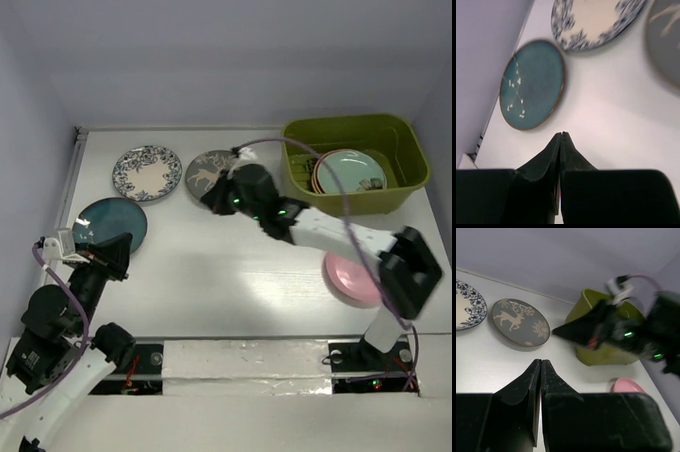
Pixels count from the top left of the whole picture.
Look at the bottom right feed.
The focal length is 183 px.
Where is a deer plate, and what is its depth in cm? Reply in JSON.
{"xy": [520, 321], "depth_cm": 62.5}
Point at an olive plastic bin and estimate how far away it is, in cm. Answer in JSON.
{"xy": [583, 305], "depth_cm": 63.0}
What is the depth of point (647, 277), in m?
0.92
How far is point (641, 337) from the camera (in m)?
0.29
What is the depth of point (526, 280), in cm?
77.0
